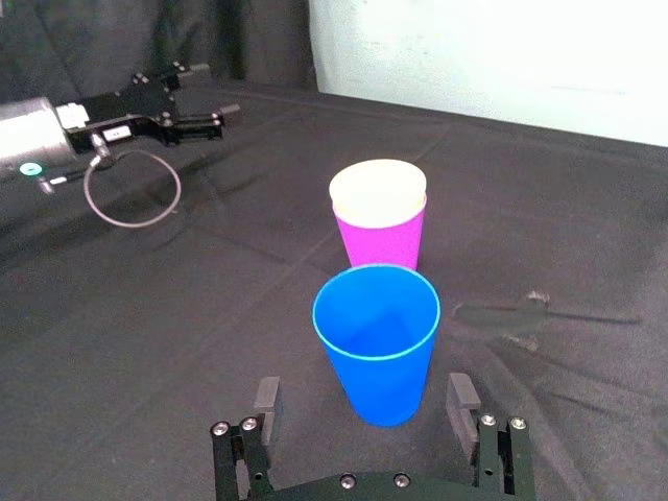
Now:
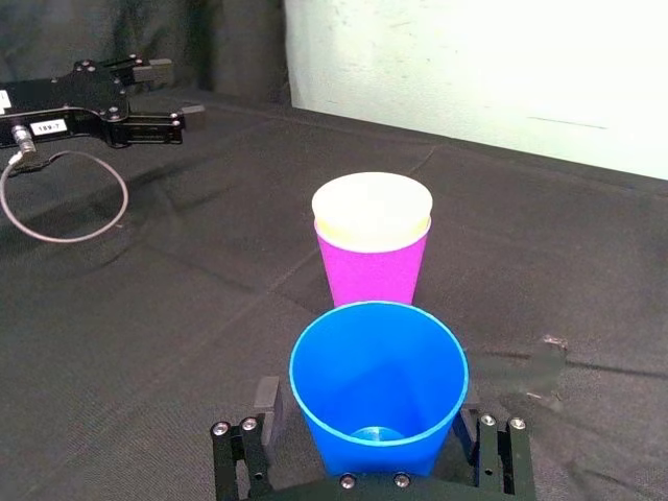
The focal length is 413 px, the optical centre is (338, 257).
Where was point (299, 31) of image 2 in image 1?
[322, 13]
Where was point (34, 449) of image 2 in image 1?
[133, 381]
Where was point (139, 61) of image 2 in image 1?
[182, 68]
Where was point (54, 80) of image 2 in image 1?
[118, 93]
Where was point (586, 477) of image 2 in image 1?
[549, 398]
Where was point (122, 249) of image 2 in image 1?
[178, 231]
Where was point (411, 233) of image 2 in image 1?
[410, 210]
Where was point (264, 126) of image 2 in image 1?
[292, 113]
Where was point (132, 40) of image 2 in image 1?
[169, 35]
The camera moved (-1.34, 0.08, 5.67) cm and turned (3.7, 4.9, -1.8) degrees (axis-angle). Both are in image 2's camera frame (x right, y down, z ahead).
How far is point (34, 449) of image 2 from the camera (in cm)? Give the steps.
Match in image 1: (133, 381)
Lens distortion: small
Without the rotation = (133, 381) rotated by (-3.7, -4.9, 1.8) degrees = (77, 410)
Shift in x = 77 - 34 = 43 px
Pixels from centre = 77 - 338 = -261 px
Depth = (focal length * move right - pixels from centre * move ahead) / shift = (413 * (-1.34) - (-261) * 5.67) / 43 = (-553.42 - (-1479.87)) / 43 = 926.45 / 43 = 21.5 cm
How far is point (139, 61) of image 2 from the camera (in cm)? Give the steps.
Match in image 1: (182, 68)
Lens distortion: small
Without the rotation = (182, 68) rotated by (-3.7, -4.9, 1.8) degrees = (151, 88)
Shift in y = 88 - 61 = 27 px
Pixels from centre = 88 - 257 = -169 px
Depth = (focal length * move down - pixels from centre * move ahead) / shift = (413 * 0.08 - (-169) * 5.67) / 27 = (33.04 - (-958.23)) / 27 = 991.27 / 27 = 36.7 cm
